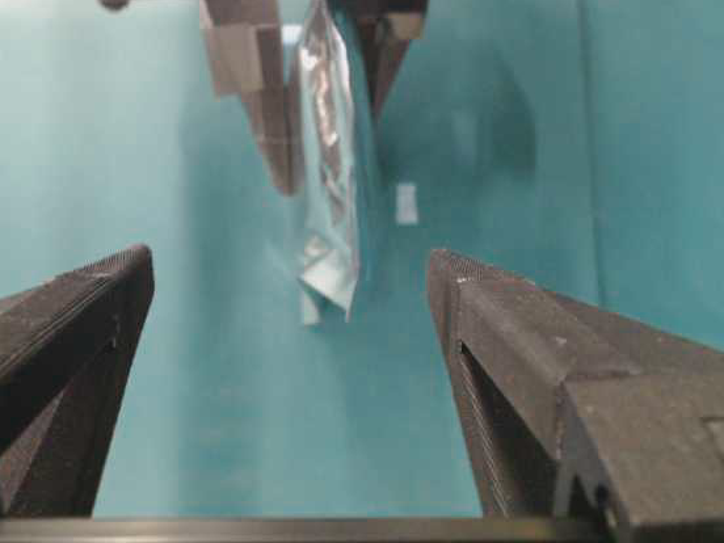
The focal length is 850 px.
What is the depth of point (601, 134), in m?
0.403
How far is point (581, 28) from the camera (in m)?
0.411
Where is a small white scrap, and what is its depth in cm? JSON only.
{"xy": [405, 205], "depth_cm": 39.1}
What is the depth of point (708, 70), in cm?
41.1
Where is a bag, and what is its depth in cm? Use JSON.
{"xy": [328, 150], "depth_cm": 22.0}
